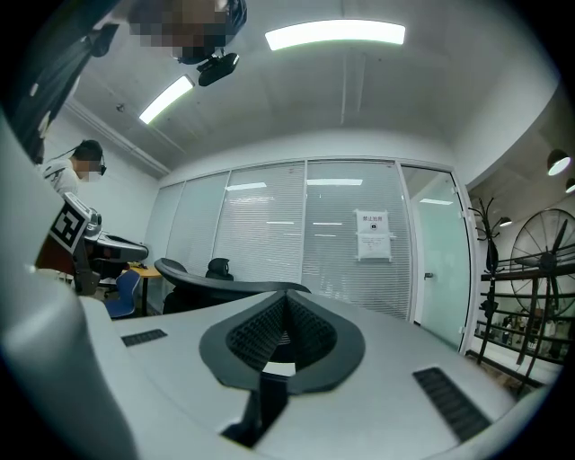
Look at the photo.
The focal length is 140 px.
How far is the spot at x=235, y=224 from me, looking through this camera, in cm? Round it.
Depth: 154 cm.
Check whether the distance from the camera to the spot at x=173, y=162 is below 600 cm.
Yes
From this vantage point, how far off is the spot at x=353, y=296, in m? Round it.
1.06 m.
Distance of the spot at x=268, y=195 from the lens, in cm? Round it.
Estimated at 154 cm.
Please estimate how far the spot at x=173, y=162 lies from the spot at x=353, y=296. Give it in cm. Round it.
Best guess: 405 cm.
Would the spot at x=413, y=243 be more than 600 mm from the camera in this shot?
Yes
